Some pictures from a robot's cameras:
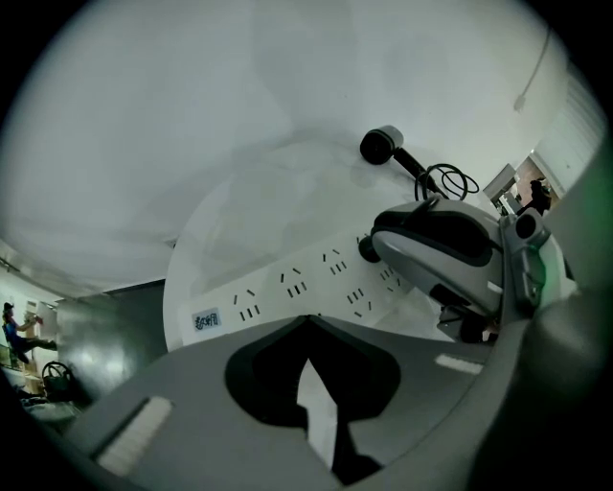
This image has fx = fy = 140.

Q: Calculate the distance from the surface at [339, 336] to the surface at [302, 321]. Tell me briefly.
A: About 32 mm, straight-line.
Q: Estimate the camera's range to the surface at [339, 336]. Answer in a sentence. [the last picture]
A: I'd estimate 75 mm.
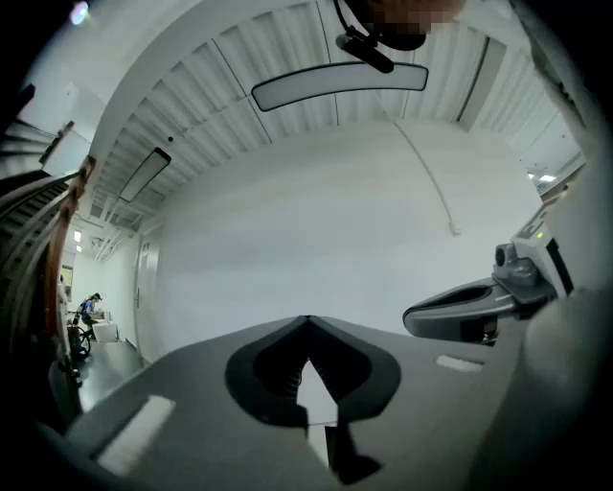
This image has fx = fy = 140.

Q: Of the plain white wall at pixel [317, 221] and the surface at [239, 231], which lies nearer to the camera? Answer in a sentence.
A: The nearer one is the plain white wall at pixel [317, 221].
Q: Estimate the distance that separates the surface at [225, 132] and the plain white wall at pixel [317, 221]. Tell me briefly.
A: Approximately 1308 mm.
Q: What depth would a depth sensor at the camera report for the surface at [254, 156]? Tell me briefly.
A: Somewhere near 1312 mm.
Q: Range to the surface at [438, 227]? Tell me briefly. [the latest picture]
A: Depth: 716 mm.
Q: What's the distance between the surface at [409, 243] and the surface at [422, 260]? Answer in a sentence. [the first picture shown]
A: The distance is about 14 mm.
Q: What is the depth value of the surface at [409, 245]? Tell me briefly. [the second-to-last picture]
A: Estimated at 75 mm.
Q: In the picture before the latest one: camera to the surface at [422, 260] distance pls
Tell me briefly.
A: 66 mm or so.
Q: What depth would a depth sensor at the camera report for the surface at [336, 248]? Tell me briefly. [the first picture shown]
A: Close to 148 mm.
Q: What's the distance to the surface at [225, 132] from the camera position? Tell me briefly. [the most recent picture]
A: 1109 mm.
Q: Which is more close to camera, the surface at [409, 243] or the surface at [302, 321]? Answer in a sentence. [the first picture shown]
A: The closer one is the surface at [409, 243].
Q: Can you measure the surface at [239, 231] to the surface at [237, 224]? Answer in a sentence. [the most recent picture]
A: That's roughly 76 mm.
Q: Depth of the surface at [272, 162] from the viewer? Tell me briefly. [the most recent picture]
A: Around 1207 mm.
